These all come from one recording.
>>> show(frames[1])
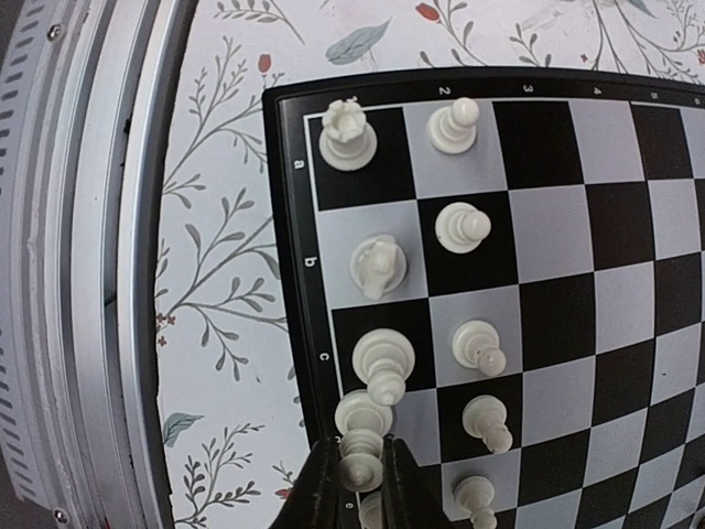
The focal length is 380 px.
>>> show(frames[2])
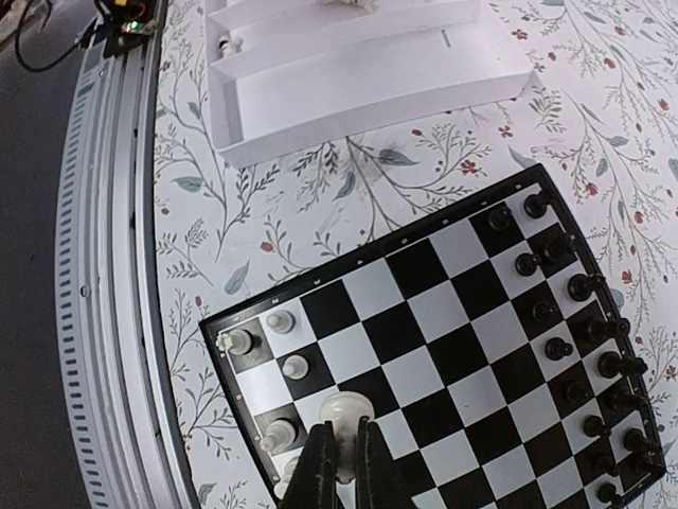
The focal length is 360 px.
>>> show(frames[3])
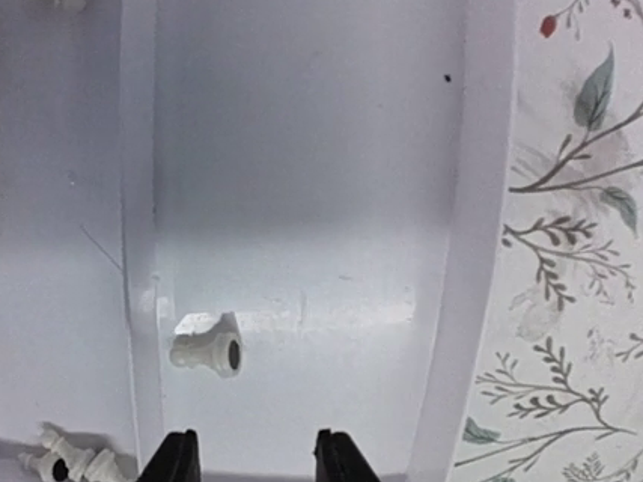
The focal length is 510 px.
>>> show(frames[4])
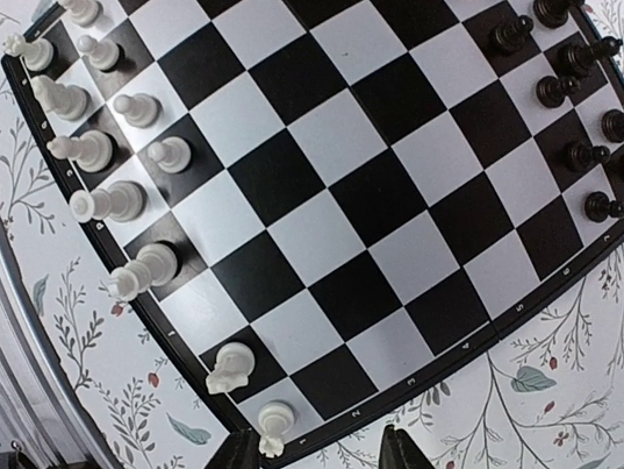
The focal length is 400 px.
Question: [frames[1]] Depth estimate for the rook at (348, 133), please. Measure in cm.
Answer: 9.1

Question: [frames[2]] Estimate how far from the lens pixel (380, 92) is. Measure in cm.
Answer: 28.6

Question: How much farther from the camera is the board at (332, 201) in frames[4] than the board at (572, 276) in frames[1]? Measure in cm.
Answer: 5.2

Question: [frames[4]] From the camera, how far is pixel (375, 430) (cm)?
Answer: 20.0

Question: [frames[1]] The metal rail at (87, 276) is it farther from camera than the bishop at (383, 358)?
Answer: yes

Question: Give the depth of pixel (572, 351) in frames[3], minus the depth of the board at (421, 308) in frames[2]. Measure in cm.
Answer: -3.9

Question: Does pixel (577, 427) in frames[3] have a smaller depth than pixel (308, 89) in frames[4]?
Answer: no

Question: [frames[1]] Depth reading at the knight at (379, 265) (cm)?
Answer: 10.9

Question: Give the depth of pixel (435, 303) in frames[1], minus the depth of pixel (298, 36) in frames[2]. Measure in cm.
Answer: -16.5

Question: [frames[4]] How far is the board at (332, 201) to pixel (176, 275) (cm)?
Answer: 7.8

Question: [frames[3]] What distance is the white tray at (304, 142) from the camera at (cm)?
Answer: 15.8

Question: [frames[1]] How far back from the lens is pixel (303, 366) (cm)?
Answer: 12.2

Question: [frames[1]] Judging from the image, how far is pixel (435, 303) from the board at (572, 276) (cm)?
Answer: 5.1

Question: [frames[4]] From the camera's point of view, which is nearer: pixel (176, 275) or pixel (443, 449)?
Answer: pixel (176, 275)

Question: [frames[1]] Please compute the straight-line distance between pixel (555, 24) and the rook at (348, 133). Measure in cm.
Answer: 12.2

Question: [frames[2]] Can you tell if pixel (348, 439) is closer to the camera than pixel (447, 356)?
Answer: yes

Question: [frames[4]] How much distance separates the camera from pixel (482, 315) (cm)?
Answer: 17.4

